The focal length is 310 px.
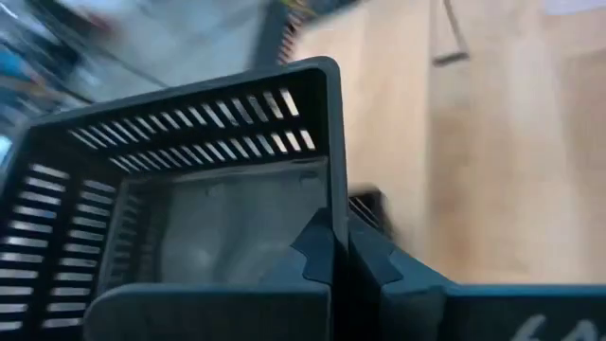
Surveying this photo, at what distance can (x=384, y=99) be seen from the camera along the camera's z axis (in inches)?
12.43

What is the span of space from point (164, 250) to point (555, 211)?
368 mm

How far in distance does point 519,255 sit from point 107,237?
37.5 cm

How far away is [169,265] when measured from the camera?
6.99 inches

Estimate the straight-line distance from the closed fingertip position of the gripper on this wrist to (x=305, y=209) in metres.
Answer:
0.06

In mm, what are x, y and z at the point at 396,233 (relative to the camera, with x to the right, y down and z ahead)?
(76, 50, 256)

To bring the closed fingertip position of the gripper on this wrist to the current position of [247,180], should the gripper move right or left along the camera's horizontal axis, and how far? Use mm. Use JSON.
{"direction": "left", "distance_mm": 44}

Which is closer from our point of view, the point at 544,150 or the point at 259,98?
the point at 259,98

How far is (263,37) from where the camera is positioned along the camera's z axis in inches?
94.09

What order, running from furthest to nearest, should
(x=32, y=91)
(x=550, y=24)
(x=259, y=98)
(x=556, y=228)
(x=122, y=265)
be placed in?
(x=32, y=91)
(x=550, y=24)
(x=556, y=228)
(x=122, y=265)
(x=259, y=98)

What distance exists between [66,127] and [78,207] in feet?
0.16

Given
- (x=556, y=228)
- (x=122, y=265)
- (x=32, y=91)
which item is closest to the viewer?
(x=122, y=265)

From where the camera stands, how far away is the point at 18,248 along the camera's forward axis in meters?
0.15

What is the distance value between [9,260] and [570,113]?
19.28 inches

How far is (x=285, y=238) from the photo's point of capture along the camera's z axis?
0.16 metres

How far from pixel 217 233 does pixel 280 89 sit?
9.2cm

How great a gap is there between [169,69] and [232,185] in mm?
3796

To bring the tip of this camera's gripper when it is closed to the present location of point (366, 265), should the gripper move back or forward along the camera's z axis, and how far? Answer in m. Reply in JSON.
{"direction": "back", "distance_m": 0.043}

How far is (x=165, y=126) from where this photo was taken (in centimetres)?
15.8

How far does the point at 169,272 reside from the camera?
176 mm

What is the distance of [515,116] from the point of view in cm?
37.1

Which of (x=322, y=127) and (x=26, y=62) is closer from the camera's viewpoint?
(x=322, y=127)

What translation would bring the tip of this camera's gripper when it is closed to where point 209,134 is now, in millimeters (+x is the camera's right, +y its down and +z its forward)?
(-61, -39, 53)

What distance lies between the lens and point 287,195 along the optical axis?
0.17 metres

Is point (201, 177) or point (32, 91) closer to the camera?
point (201, 177)

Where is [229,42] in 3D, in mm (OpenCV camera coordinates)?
(-683, -1178, 2746)

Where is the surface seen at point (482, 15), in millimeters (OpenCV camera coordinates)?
(262, -233, 449)
